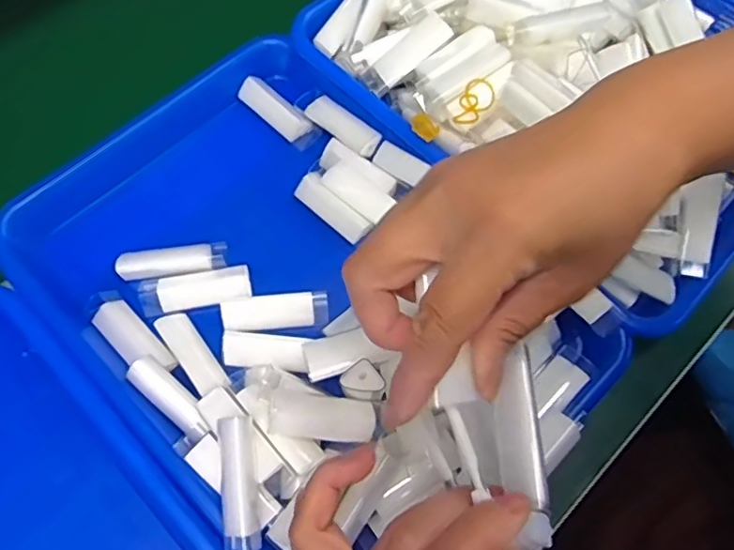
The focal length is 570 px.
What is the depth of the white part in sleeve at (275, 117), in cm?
41.2
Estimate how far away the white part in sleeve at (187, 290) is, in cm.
35.2
